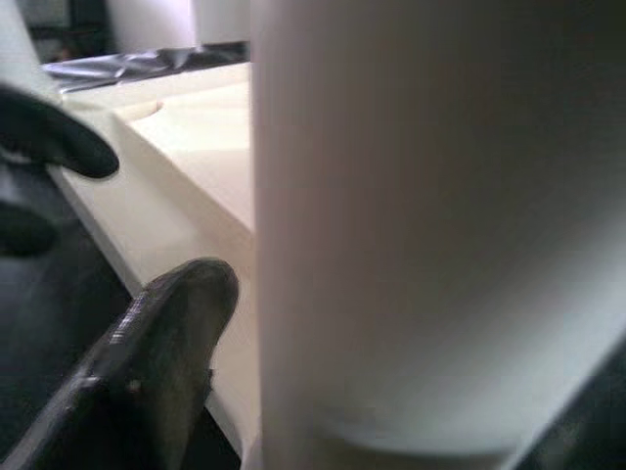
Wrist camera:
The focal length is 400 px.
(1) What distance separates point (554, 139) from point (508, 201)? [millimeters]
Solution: about 11 millimetres
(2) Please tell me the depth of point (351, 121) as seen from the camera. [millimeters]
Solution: about 62 millimetres
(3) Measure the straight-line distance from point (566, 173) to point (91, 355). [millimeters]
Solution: about 83 millimetres
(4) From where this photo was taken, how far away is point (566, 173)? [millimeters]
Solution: about 63 millimetres
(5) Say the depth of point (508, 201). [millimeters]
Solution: about 65 millimetres
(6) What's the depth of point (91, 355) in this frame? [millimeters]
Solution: about 66 millimetres
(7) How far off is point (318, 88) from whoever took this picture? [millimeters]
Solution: about 63 millimetres
